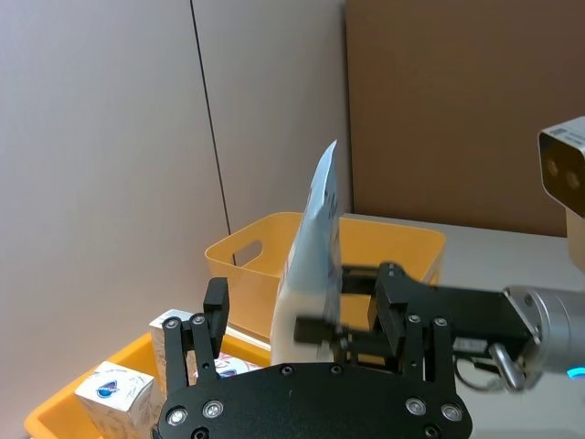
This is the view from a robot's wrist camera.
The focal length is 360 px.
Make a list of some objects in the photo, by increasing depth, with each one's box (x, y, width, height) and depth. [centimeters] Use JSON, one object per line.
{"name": "white box", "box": [75, 361, 89, 78], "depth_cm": 28.3}
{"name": "yellow plastic basket", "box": [25, 334, 245, 105], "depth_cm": 33.6}
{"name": "white box", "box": [149, 309, 48, 87], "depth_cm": 37.7}
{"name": "yellow plastic basket", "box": [206, 213, 239, 128], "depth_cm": 45.9}

